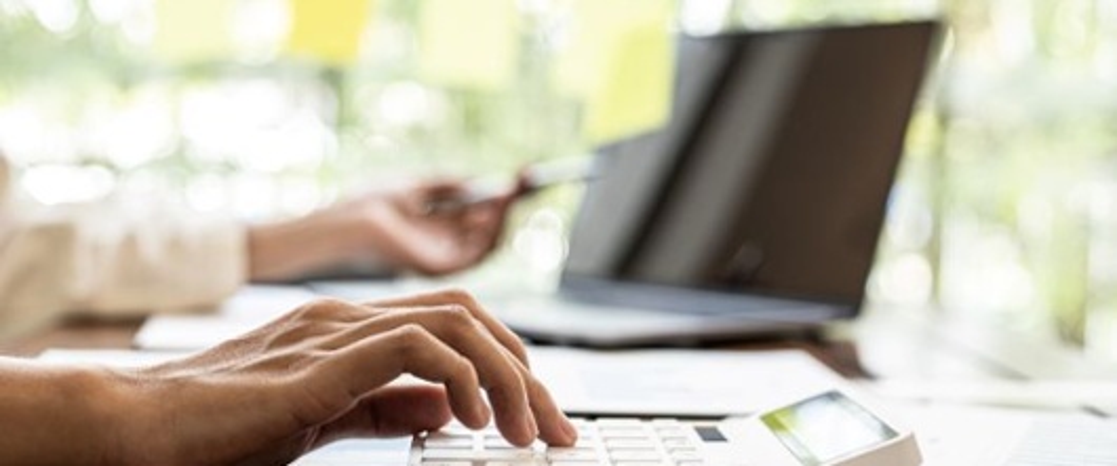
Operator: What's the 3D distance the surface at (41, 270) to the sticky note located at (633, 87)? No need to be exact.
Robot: around 0.4 m
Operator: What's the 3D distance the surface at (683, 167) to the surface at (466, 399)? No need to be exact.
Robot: around 0.5 m
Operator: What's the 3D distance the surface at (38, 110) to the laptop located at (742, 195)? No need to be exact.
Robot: around 0.6 m
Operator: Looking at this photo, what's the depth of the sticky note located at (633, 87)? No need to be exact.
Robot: around 1.4 m
